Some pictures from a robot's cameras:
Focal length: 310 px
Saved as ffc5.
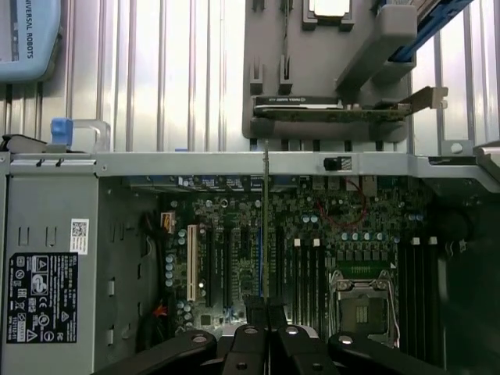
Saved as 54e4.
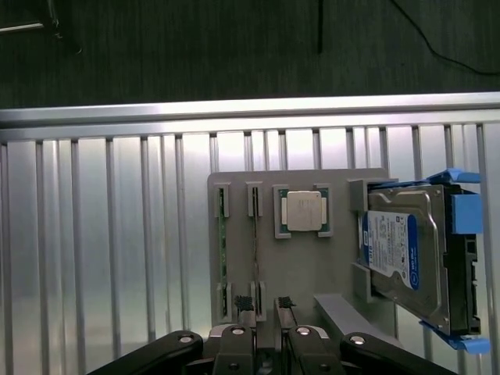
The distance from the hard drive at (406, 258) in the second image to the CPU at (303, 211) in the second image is 5 inches.
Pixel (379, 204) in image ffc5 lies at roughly 14 inches from the camera.
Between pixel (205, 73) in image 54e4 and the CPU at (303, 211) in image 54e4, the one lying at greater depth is pixel (205, 73) in image 54e4.
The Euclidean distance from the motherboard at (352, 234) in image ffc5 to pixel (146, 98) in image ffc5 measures 12 inches.
